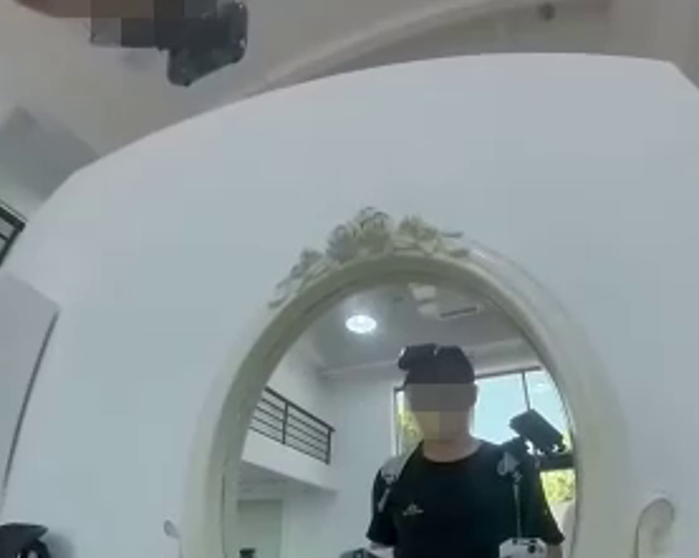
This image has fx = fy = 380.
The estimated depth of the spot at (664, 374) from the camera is 31 centimeters.
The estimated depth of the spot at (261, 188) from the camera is 93 centimeters.
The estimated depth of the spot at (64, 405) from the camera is 84 centimeters.
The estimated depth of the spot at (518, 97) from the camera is 75 centimeters.
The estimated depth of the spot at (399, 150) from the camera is 77 centimeters.
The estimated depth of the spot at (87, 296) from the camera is 115 centimeters.
